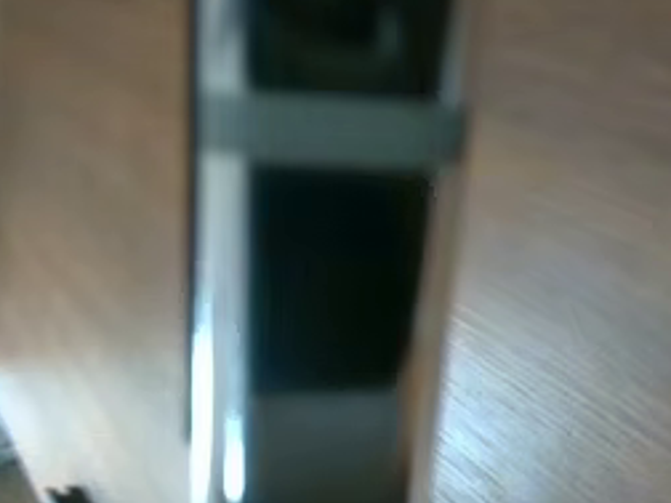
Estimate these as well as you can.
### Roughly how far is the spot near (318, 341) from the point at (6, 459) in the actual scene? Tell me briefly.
Straight line: 2659 mm.

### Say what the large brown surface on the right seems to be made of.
It seems to be made of wood or a wood-look laminate.

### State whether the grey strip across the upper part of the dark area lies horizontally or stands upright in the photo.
Lies horizontally

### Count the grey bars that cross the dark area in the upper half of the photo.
One grey bar

